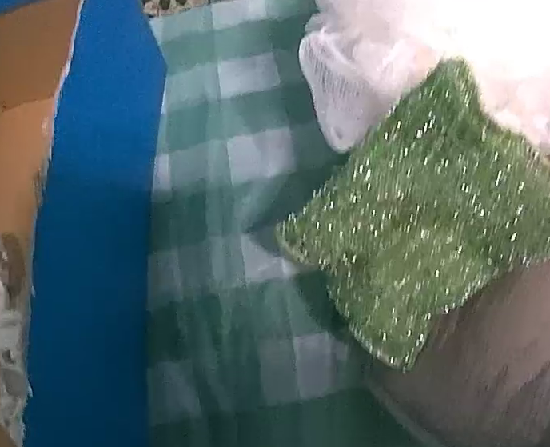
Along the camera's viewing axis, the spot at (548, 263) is 16.9 centimeters out.
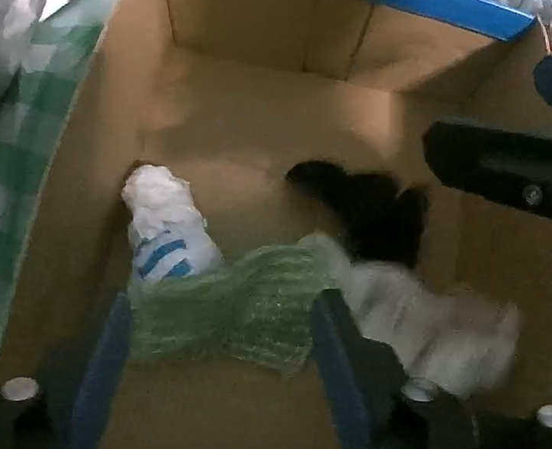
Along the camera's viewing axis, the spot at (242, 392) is 26.0 centimeters out.
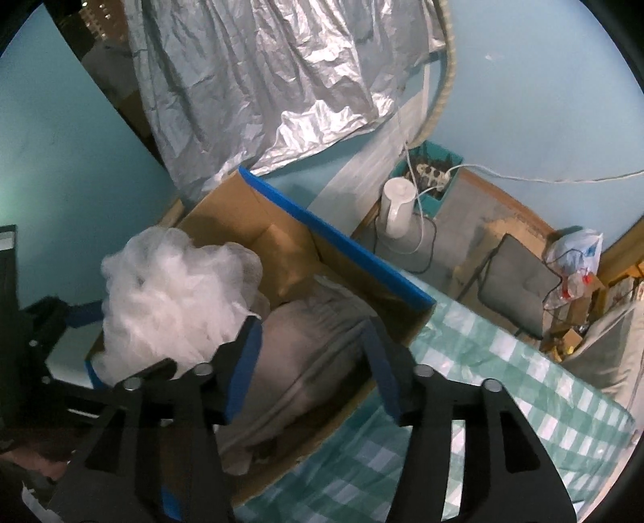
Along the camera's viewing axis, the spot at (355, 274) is 22.1 centimeters out.
